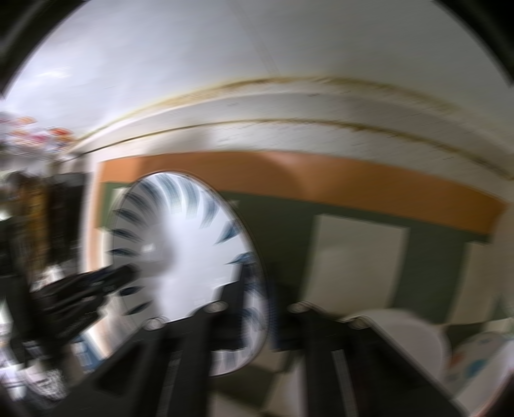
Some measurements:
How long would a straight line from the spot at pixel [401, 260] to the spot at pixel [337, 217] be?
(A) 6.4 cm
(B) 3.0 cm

A

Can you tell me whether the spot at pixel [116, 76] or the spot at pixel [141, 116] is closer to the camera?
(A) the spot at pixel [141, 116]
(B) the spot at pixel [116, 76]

B

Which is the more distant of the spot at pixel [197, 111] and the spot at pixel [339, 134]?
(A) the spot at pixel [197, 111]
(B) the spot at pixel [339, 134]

A

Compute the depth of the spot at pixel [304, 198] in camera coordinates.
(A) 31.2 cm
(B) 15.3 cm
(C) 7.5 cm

B

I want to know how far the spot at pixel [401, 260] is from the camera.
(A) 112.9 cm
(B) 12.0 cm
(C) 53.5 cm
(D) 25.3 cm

B

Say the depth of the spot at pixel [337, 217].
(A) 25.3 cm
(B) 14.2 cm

B

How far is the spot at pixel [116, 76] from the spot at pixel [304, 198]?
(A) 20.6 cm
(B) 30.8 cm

A

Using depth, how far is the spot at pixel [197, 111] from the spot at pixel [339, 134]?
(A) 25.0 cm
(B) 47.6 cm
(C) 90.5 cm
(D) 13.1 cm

D

